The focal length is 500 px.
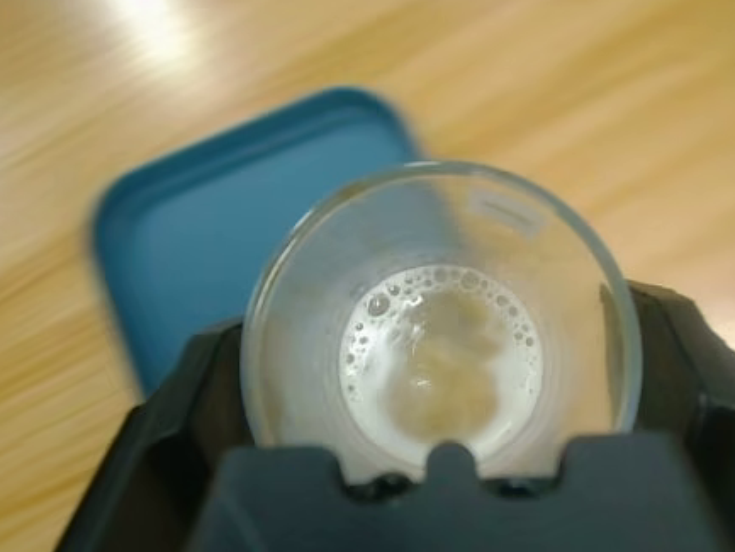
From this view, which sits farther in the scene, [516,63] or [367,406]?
[516,63]

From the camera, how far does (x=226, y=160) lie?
0.269 meters

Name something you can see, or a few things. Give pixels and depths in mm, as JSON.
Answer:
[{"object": "blue tray", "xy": [213, 225], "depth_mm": 267}]

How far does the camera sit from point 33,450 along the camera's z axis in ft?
0.894

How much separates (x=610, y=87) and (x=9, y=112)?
308 mm

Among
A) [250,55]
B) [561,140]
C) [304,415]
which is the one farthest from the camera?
[250,55]

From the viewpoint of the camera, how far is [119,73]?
29.3cm

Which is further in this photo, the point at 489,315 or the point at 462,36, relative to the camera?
the point at 462,36

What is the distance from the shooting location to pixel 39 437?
273mm

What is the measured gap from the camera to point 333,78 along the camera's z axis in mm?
266

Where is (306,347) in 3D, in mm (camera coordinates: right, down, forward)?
(-13, 15, 106)

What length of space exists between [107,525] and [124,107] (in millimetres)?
264

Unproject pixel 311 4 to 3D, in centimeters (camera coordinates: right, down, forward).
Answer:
(-2.6, -13.3, 27.5)

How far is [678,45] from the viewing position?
0.230 m

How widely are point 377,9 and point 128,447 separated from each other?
246 mm

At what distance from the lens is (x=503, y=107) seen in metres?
0.245

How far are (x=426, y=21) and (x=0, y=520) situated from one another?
330 mm

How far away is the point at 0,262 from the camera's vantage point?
0.960ft
